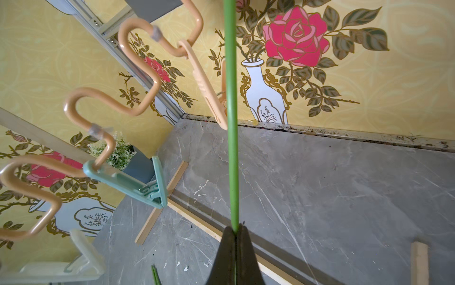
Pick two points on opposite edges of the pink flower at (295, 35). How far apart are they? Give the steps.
Real size ≈ 13.4 cm
Edge pixels: (264, 25), (328, 46)
Size in pixels = sqrt((328 - 264)^2 + (46 - 25)^2) = 67 px
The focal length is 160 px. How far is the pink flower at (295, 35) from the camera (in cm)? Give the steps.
Depth = focal length * real size / size in pixels = 160 * 13.4 / 67 = 32.0 cm
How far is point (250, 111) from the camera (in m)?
0.57
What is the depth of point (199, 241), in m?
0.42
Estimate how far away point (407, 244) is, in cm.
26.5
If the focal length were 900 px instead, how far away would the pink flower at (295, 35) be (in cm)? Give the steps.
Depth = focal length * real size / size in pixels = 900 * 13.4 / 67 = 180.0 cm
